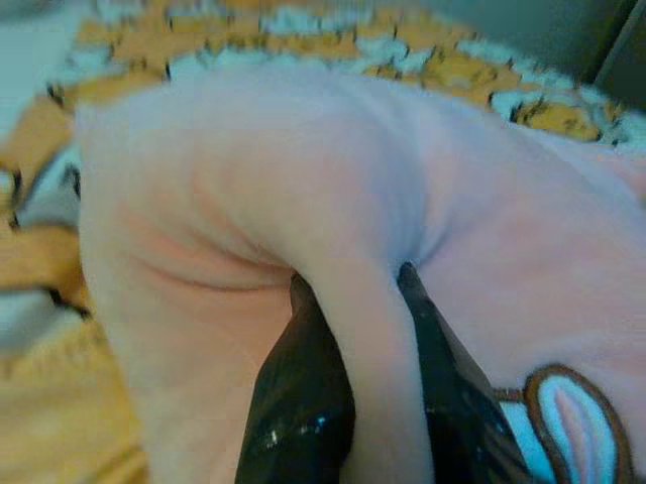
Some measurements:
Q: Let me know the depth of the point at (335, 350). Measure in mm.
A: 61 mm
Q: Give the pixel coordinates of the pink fabric.
A: (302, 192)
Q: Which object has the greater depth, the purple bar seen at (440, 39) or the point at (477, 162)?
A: This photo doesn't show any purple bar.
